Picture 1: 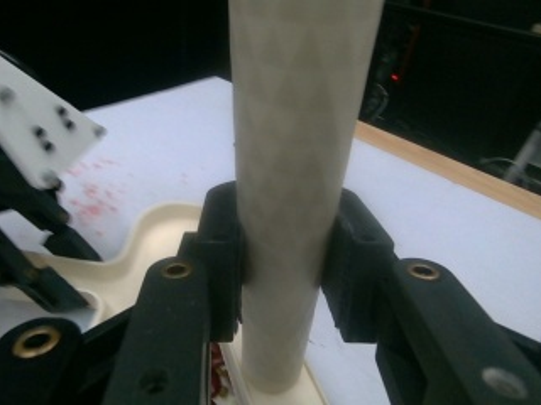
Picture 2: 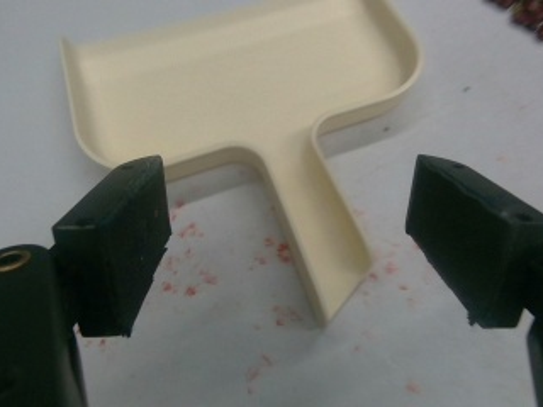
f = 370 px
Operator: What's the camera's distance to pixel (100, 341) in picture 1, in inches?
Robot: Approximately 2.5 inches
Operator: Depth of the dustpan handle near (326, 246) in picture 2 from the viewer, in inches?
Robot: Approximately 6.4 inches
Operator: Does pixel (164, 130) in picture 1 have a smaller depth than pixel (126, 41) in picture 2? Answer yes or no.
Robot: No
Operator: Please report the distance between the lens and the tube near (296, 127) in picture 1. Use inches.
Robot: Approximately 2.6 inches
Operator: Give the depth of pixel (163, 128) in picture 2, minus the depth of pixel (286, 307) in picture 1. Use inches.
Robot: 3.5 inches
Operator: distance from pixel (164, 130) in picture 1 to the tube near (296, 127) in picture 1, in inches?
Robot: Approximately 15.9 inches
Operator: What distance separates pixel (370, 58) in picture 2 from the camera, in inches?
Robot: Approximately 8.0 inches
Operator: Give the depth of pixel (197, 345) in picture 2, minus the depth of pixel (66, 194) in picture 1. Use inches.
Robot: -7.0 inches
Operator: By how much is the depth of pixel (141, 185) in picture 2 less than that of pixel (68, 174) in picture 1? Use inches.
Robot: 10.1 inches
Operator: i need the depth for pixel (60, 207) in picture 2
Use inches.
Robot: Approximately 6.6 inches
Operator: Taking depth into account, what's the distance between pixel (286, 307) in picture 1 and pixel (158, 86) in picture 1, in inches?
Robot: Approximately 54.8 inches
